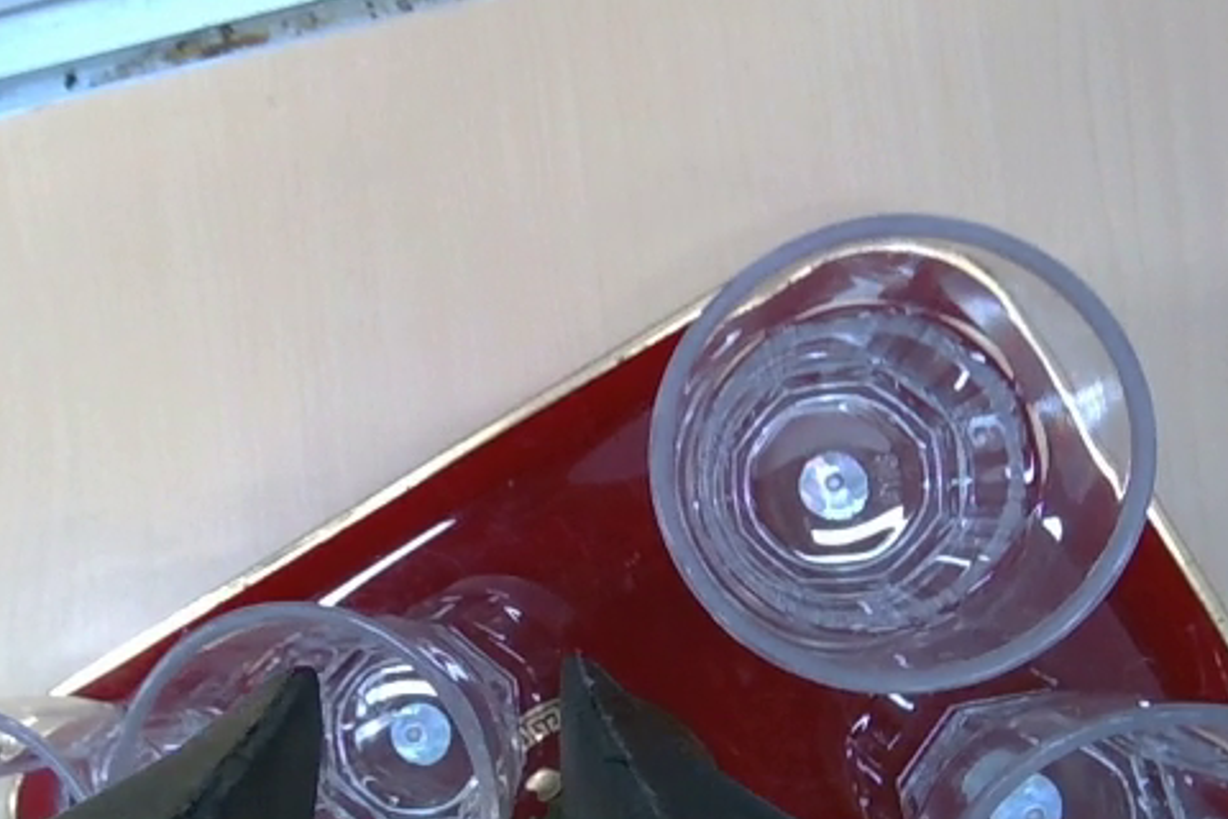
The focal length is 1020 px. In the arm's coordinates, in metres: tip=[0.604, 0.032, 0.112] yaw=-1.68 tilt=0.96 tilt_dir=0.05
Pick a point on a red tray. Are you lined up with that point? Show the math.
Red tray: pixel (538, 500)
Going straight down, the gripper lands at: (521, 667)
Offset right in the image ≈ 0.005 m
Offset up in the image ≈ 0.036 m
Image right, in the arm's axes = (cos(yaw), sin(yaw)) = (cos(-1.68), sin(-1.68)) = (-0.109, -0.994)
Image up, in the arm's axes = (-sin(yaw), cos(yaw)) = (0.994, -0.109)
Move = offset right · image right + offset up · image up = 0.005 · (-0.109, -0.994) + 0.036 · (0.994, -0.109) = (0.035, -0.009) m
New position = tip + move = (0.604, 0.032) + (0.035, -0.009) = (0.639, 0.023) m
Length of the move = √(0.035² + (-0.009)²) = 0.036 m
Lined up (within 0.02 m)? 0.036 ≥ 0.02, so no
